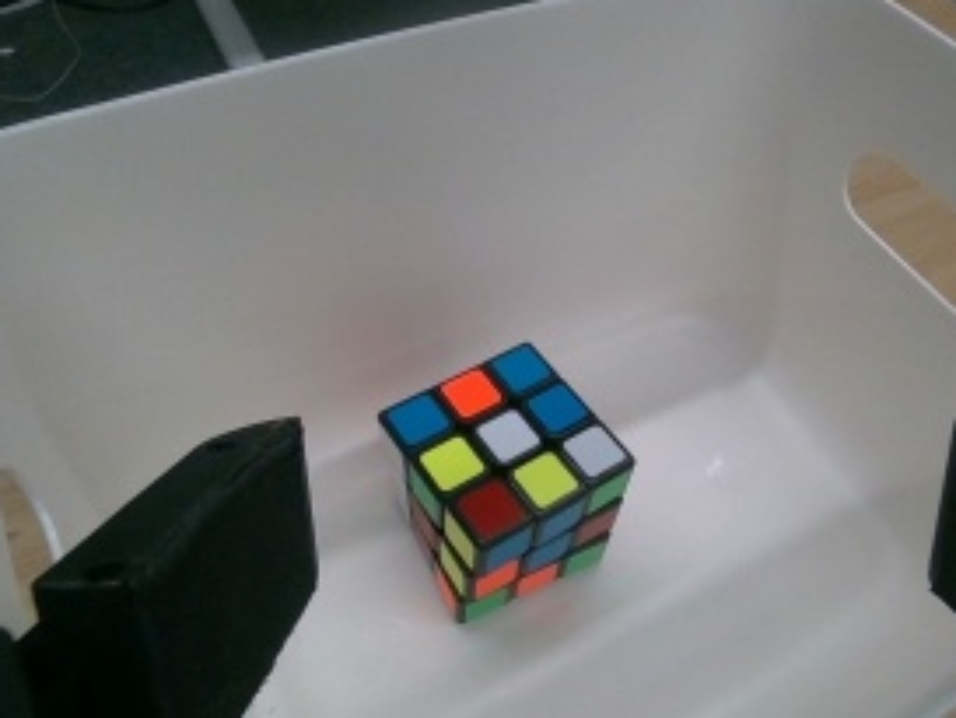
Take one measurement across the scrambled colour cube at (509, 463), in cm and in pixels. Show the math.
Actual span ≈ 7.4 cm
Edges: (468, 371), (559, 576)
Span in pixels = sqrt((559 - 468)^2 + (576 - 371)^2) = 224 px
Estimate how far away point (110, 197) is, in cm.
17.3
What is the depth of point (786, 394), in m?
0.31
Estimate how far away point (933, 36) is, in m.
0.21
